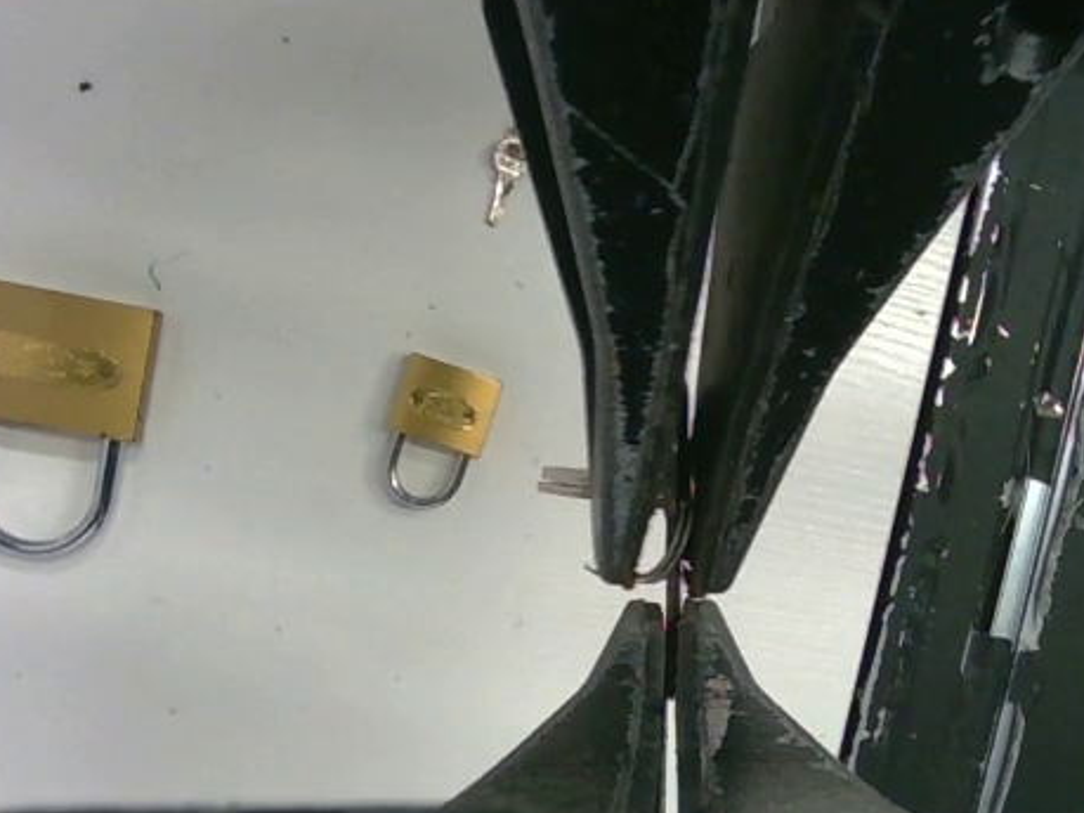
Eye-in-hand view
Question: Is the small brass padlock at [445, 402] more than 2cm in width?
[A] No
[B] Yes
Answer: B

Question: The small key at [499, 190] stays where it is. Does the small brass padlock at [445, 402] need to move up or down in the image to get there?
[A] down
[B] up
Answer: B

